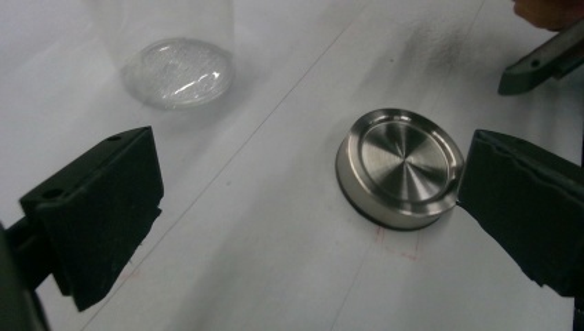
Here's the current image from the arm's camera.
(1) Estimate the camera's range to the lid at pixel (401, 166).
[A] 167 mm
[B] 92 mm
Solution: A
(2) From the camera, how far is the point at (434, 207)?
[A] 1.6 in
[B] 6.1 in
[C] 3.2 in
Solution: B
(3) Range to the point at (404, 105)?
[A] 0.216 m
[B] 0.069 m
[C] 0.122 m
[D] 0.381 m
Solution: A
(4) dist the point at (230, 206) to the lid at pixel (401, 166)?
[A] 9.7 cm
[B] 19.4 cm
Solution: A
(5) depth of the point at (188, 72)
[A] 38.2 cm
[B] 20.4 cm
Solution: B
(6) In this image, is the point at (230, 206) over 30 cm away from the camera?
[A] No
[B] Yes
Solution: A
